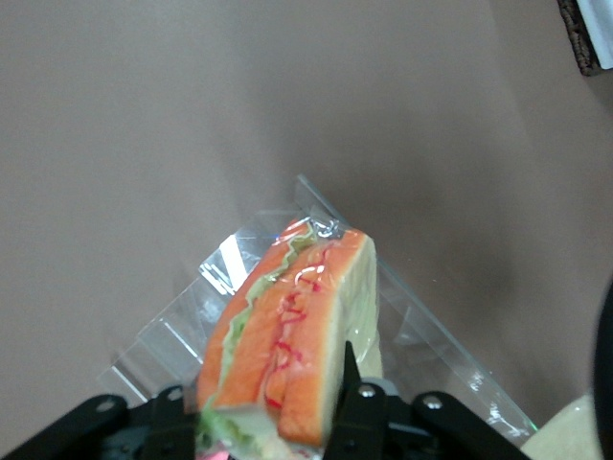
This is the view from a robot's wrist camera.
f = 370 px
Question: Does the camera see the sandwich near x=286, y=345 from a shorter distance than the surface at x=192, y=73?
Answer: yep

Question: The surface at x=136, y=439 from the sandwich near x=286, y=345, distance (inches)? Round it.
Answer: 2

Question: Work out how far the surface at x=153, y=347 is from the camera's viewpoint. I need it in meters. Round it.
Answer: 0.35

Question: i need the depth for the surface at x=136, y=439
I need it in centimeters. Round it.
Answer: 8

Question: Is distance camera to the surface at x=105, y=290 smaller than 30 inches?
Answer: yep

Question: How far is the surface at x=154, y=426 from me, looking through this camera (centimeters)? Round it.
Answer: 9

